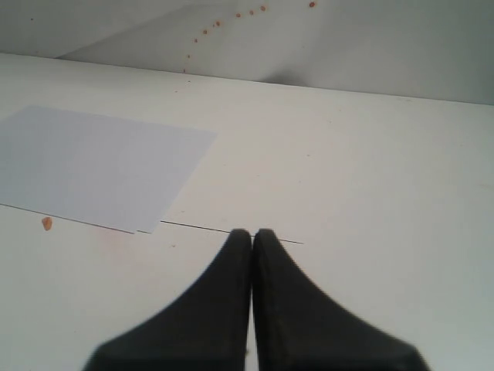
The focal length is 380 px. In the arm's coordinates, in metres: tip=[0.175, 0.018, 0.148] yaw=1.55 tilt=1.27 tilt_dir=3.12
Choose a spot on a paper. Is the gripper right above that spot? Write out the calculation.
Paper: at (109, 171)
Where the gripper would land: below the image
Error right in the image ≈ -0.159 m
Error up in the image ≈ 0.288 m
Image right, in the arm's axes = (cos(yaw), sin(yaw)) = (cos(1.55), sin(1.55)) = (0.021, 1.000)
Image up, in the arm's axes = (-sin(yaw), cos(yaw)) = (-1.000, 0.021)
Move = error right × image right + error up × image up = -0.159 × (0.021, 1.000) + 0.288 × (-1.000, 0.021) = (-0.291, -0.153) m
New position = tip + move = (0.175, 0.018) + (-0.291, -0.153) = (-0.116, -0.135) m
Distance to move = √((-0.291)² + (-0.153)²) = 0.329 m
Lined up (within 0.02 m)? 0.329 ≥ 0.02, so no
